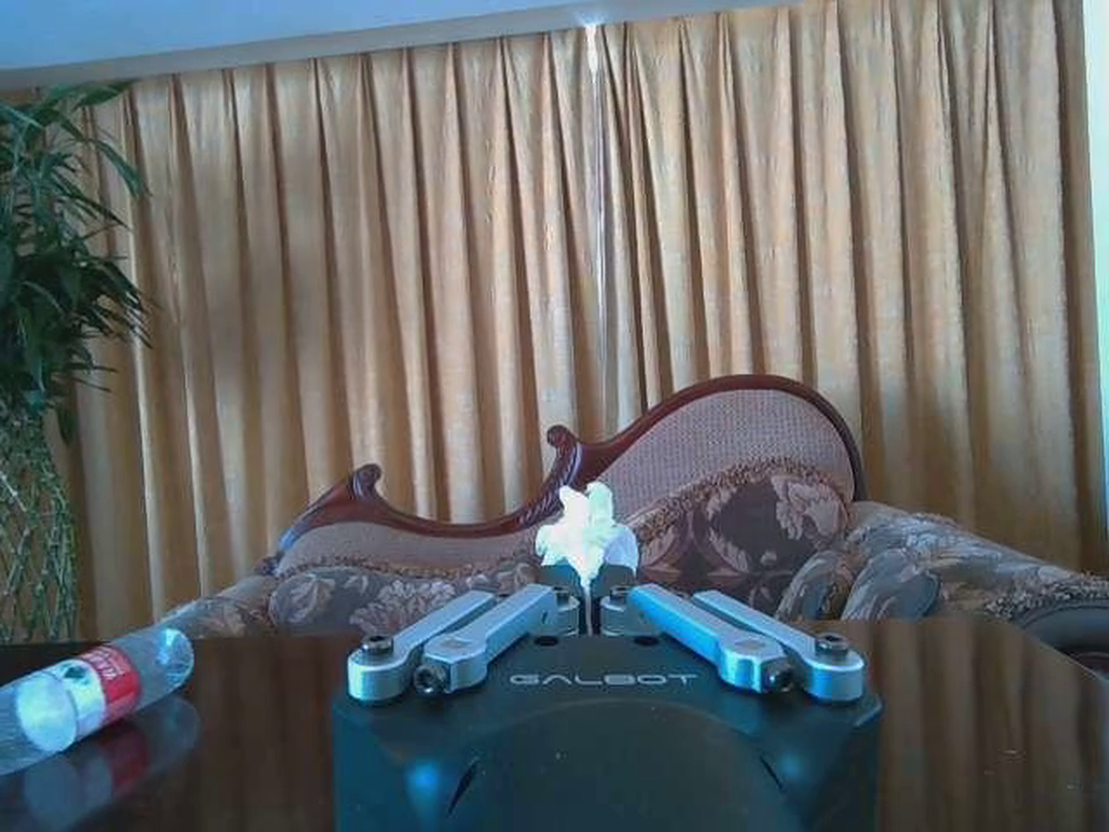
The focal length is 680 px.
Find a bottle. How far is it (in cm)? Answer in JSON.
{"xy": [87, 692], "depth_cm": 52.5}
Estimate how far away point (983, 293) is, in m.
2.335
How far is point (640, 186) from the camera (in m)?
2.405
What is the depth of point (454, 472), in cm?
247.3
